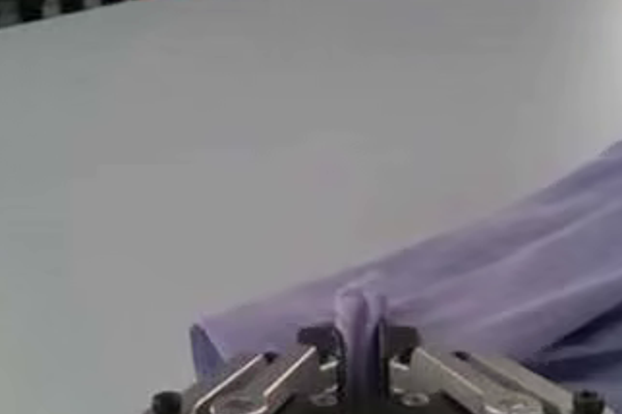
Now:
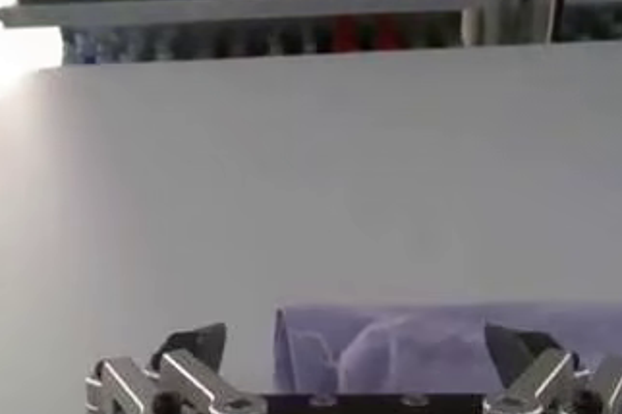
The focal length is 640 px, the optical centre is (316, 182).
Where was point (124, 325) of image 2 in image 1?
[16, 389]
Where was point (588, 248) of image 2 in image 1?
[466, 165]
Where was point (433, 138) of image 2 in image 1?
[281, 79]
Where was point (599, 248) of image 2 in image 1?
[476, 163]
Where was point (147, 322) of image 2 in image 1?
[43, 375]
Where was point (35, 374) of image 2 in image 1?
out of view
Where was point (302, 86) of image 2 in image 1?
[118, 44]
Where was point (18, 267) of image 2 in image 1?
out of view
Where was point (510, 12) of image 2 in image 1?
out of view
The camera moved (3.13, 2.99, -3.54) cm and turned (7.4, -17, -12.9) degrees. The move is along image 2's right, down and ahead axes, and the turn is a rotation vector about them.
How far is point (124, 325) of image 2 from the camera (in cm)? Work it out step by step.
In image 1: (16, 389)
Lens distortion: small
With the camera's turn undone = (16, 389) rotated by (-7.4, 17, 12.9) degrees = (172, 410)
Disparity in y = 410 - 325 = 85 px
Pixels from centre = 410 - 182 = 228 px
Depth = (focal length · move down - pixels from centre · move ahead) / disparity = (640 · 2.99 - 228 · (-3.54)) / 85 = (1913.6 - (-807.12)) / 85 = 2720.72 / 85 = 32.0 cm
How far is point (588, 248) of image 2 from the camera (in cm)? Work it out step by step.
In image 1: (466, 165)
Lens distortion: small
With the camera's turn undone = (466, 165) rotated by (-7.4, 17, 12.9) degrees = (679, 313)
Disparity in x = 679 - 588 = 91 px
Pixels from centre = 679 - 316 = 363 px
Depth = (focal length · move right - pixels from centre · move ahead) / disparity = (640 · 3.13 - 363 · (-3.54)) / 91 = (2003.2 - (-1285.02)) / 91 = 3288.22 / 91 = 36.1 cm
